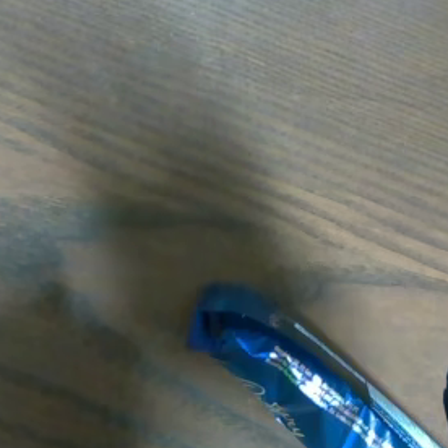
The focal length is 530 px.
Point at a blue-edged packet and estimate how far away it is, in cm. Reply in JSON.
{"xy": [323, 403], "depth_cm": 18.1}
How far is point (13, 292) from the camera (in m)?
0.186
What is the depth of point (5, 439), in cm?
16.9
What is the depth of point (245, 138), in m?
0.230
